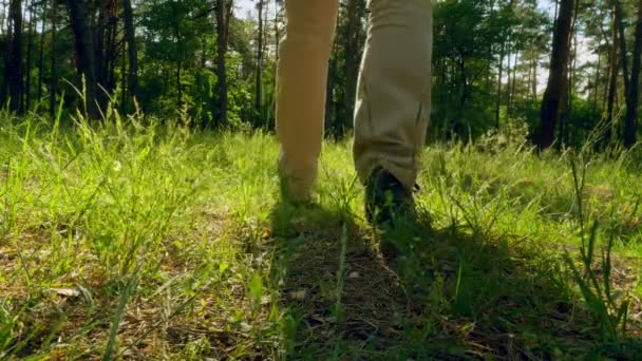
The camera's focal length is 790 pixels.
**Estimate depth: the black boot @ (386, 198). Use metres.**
1.97 meters

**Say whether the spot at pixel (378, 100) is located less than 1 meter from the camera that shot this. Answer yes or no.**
no

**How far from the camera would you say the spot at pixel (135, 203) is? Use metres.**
1.93 meters

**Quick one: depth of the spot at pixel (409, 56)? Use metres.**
1.98 meters

